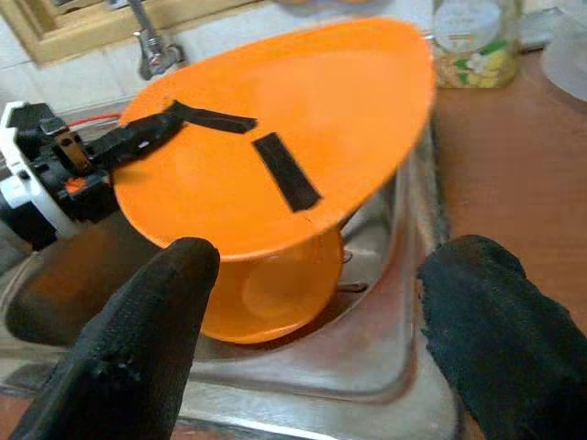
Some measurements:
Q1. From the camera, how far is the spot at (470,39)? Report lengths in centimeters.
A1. 35.5 cm

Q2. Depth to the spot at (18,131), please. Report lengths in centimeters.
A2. 24.9 cm

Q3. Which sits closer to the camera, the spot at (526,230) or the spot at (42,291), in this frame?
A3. the spot at (526,230)

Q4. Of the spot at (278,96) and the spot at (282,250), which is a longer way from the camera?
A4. the spot at (278,96)

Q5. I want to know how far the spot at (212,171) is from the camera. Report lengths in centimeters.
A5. 23.7 cm

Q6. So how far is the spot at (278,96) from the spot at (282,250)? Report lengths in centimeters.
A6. 14.9 cm

